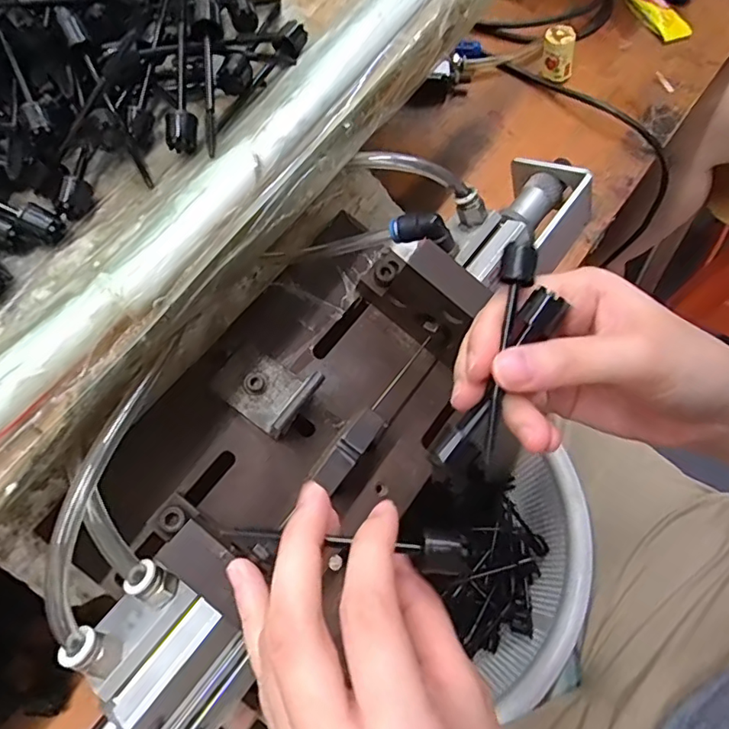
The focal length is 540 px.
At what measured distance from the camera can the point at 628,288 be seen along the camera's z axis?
0.232 metres

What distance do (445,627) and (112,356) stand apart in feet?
0.545

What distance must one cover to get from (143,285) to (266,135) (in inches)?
3.66

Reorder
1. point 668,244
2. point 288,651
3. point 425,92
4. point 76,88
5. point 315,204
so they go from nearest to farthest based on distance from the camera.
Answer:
point 288,651, point 76,88, point 315,204, point 425,92, point 668,244

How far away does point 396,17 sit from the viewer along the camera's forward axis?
294 millimetres

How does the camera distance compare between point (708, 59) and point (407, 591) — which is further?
point (708, 59)

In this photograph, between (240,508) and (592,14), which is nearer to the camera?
(240,508)

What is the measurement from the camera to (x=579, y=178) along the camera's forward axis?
0.333 m

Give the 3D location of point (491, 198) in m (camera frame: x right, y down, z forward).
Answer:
(0.102, -0.132, 0.424)

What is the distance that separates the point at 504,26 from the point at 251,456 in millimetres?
461

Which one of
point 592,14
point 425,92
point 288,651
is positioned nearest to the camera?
point 288,651

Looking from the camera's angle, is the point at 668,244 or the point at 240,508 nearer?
the point at 240,508

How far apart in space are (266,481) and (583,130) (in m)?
0.396

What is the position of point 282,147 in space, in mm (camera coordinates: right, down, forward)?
(-39, -104, 257)

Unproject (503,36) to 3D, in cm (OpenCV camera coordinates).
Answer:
(13.3, -31.3, 50.3)

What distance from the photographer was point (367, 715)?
6.01 inches

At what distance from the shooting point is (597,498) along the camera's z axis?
50.8 cm

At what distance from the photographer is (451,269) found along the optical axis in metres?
0.279

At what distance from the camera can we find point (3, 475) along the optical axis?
208 millimetres

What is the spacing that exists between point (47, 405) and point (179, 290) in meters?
0.068

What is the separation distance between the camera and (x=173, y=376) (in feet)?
1.043

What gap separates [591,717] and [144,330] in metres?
0.425

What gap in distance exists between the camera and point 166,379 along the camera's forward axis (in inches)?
12.46
